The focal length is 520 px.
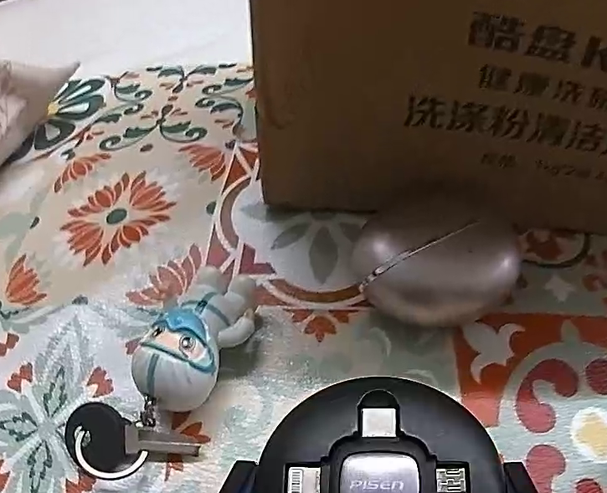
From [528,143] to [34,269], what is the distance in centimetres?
20.0

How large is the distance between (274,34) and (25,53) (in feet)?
1.117

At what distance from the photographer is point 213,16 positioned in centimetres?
37.7

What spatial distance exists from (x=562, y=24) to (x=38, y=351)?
20.6 cm

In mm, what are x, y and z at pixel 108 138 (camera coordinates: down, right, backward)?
(-61, -105, -261)

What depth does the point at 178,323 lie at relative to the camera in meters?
0.145

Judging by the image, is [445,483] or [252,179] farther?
[252,179]

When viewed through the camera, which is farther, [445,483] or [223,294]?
[223,294]

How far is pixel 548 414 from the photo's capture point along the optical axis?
14.5 centimetres

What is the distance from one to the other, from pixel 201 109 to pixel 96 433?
0.185 m

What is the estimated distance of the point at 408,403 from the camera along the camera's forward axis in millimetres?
101

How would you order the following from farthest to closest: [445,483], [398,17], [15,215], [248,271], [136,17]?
[136,17]
[15,215]
[248,271]
[398,17]
[445,483]

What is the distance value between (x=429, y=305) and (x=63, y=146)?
21.6 cm

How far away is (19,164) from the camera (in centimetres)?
25.4

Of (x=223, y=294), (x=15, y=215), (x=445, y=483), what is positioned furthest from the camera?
(x=15, y=215)

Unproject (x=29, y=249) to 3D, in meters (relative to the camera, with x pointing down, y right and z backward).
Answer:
(-0.004, -0.122, -0.207)

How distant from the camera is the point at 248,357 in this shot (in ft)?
0.542

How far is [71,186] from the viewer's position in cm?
23.5

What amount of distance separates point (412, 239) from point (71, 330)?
12.6cm

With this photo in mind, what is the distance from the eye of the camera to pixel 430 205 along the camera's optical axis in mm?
174

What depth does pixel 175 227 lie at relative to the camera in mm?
206

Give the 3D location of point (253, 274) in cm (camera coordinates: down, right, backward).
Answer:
(1.0, -1.9, -19.0)
